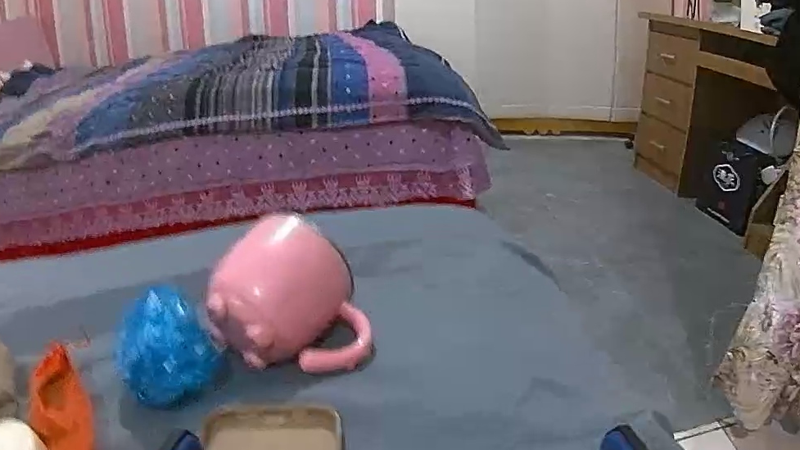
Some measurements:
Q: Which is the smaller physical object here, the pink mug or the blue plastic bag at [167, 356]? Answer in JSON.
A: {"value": "blue plastic bag"}
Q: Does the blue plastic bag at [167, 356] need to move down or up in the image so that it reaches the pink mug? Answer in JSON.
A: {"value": "up"}
